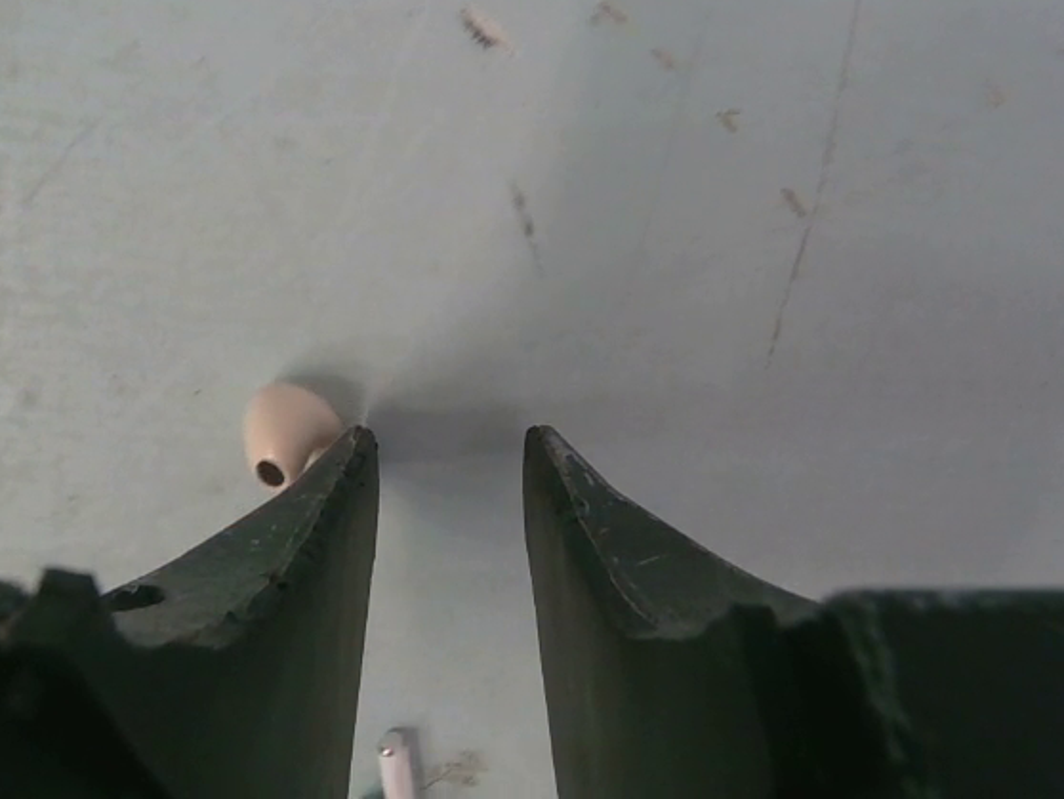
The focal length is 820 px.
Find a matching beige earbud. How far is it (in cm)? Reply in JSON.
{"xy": [292, 426], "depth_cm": 14.7}
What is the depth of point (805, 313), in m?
0.150
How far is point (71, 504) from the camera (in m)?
0.152
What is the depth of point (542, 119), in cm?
13.5
